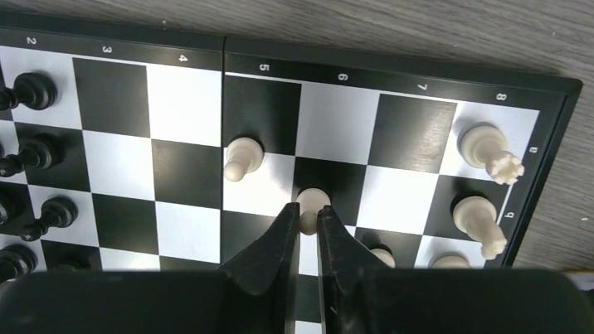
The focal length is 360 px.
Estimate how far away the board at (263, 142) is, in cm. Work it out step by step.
Real size ≈ 24.6 cm
Edges: (2, 142), (559, 142)
Size in the image = 559 - 2 = 557 px
Depth = focal length · real size / size in the image = 360 · 24.6 / 557 = 15.9 cm
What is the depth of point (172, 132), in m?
0.16
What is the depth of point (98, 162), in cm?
16.4
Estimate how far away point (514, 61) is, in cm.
15.1
